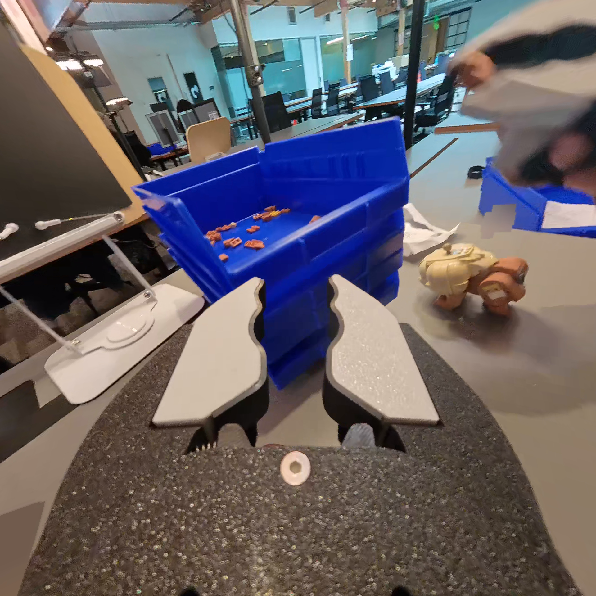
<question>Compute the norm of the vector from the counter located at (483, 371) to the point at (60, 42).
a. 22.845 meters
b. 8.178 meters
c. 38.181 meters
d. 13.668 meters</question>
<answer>b. 8.178 meters</answer>
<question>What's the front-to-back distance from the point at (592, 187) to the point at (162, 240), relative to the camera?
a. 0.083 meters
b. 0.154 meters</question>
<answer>b. 0.154 meters</answer>
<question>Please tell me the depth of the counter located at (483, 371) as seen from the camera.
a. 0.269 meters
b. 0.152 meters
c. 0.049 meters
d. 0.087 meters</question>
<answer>a. 0.269 meters</answer>
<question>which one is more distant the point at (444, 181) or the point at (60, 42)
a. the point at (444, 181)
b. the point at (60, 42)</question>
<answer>b. the point at (60, 42)</answer>
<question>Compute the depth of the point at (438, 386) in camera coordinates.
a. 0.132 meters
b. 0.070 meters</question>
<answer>b. 0.070 meters</answer>
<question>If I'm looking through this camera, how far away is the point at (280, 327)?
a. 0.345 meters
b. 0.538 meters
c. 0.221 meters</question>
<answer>c. 0.221 meters</answer>
